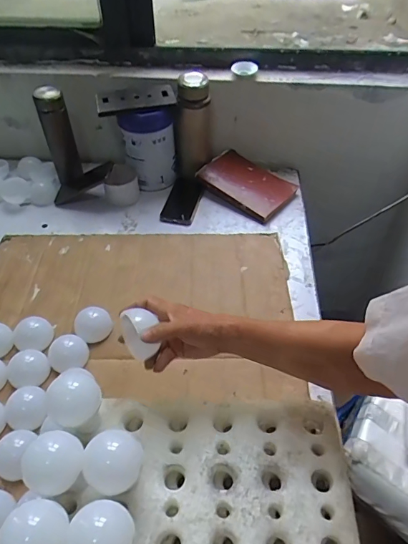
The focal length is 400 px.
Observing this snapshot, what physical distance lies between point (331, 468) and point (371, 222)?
2.567ft

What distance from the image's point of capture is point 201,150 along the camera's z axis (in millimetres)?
970

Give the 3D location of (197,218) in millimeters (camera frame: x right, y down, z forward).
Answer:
(-15, -120, 908)

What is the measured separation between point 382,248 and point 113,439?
0.974 metres

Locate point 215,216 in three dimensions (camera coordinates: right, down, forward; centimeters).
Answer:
(2.7, -12.8, 93.1)

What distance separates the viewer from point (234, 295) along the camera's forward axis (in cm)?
78.2

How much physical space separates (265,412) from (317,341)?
0.151 meters

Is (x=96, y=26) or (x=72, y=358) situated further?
(x=96, y=26)

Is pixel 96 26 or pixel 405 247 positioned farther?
pixel 405 247

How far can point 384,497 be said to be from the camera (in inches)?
29.61

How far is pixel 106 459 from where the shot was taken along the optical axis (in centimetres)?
44.2

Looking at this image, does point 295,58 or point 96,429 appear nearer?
point 96,429

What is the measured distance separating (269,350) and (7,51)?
37.31 inches

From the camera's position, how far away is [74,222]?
0.930m

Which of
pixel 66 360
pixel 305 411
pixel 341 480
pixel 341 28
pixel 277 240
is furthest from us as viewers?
pixel 341 28

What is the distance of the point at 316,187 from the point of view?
1.162 m

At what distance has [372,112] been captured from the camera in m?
0.967

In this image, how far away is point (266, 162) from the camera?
1079 millimetres

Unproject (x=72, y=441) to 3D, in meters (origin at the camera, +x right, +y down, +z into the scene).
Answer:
(-0.152, 0.195, 0.466)

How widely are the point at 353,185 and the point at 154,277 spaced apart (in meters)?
0.702

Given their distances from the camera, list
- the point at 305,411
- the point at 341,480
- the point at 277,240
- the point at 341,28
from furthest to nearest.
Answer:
the point at 341,28 → the point at 277,240 → the point at 305,411 → the point at 341,480

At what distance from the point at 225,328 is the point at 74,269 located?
0.444 m

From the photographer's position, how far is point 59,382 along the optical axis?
1.633 ft
